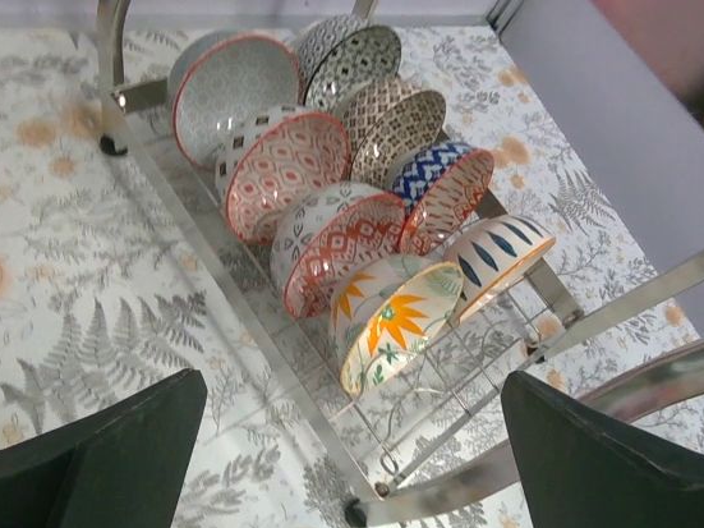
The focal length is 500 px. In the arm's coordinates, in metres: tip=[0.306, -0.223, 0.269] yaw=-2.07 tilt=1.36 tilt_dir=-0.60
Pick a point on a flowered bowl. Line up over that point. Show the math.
Flowered bowl: pixel (497, 249)
Where the gripper would land: (213, 483)
Offset right in the picture ≈ 0.171 m
Offset up in the picture ≈ 0.161 m
Picture right, in the arm's axes = (cos(yaw), sin(yaw)) = (cos(-2.07), sin(-2.07)) = (-0.479, -0.878)
Picture up, in the arm's axes = (-sin(yaw), cos(yaw)) = (0.878, -0.479)
Move = offset right × picture right + offset up × picture up = 0.171 × (-0.479, -0.878) + 0.161 × (0.878, -0.479) = (0.059, -0.227) m
Goal = tip + move = (0.306, -0.223) + (0.059, -0.227) = (0.365, -0.450) m
Length of the move = √(0.059² + (-0.227)²) = 0.235 m
Lined up before moving (within 0.02 m)? 0.235 ≥ 0.02, so no
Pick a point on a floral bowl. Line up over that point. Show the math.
Floral bowl: pixel (245, 73)
Where the gripper would land: (213, 483)
Offset right in the picture ≈ -0.029 m (measured parallel to the ground, though from here the point appears right of the landing spot)
Offset up in the picture ≈ 0.291 m
Picture right, in the arm's axes = (cos(yaw), sin(yaw)) = (cos(-2.07), sin(-2.07)) = (-0.479, -0.878)
Picture up, in the arm's axes = (-sin(yaw), cos(yaw)) = (0.878, -0.479)
Move = offset right × picture right + offset up × picture up = -0.029 × (-0.479, -0.878) + 0.291 × (0.878, -0.479) = (0.269, -0.114) m
Goal = tip + move = (0.306, -0.223) + (0.269, -0.114) = (0.575, -0.337) m
Length of the move = √(0.269² + (-0.114)²) = 0.292 m
Lined up before moving (within 0.02 m)? 0.292 ≥ 0.02, so no
